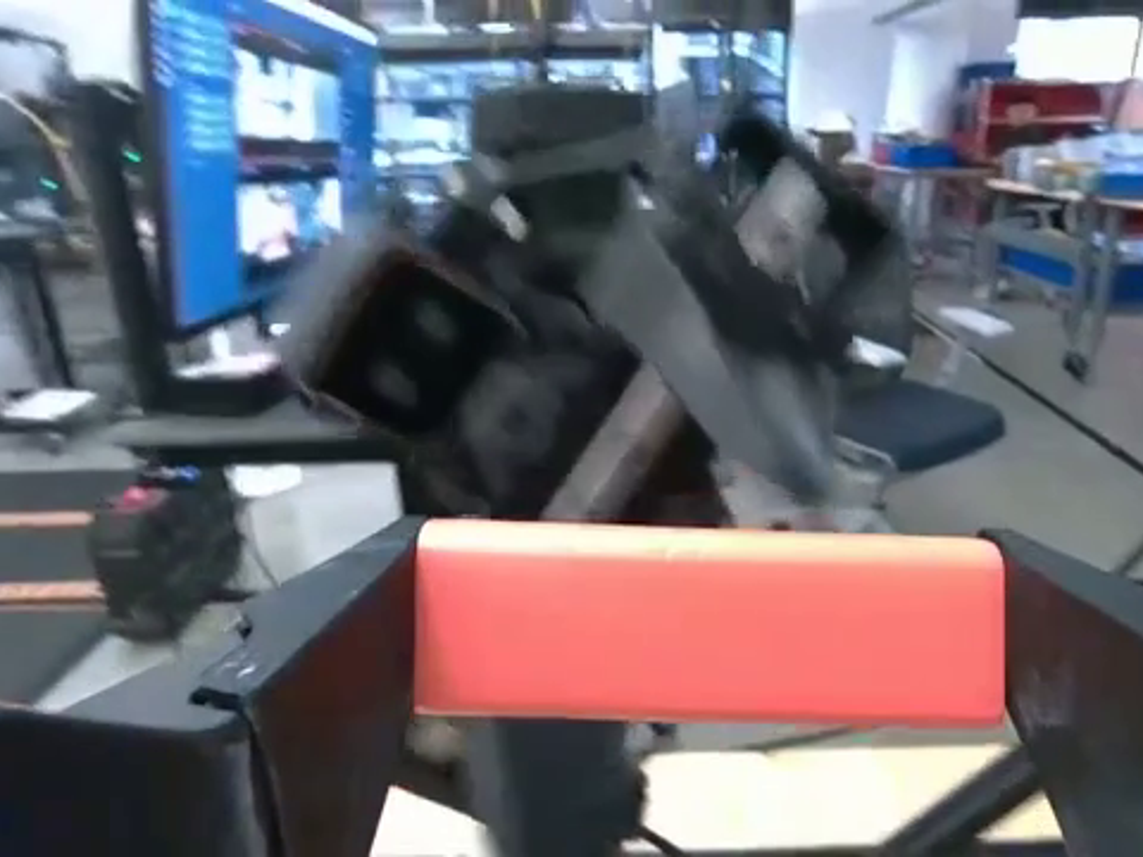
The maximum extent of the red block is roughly 7.3 cm.
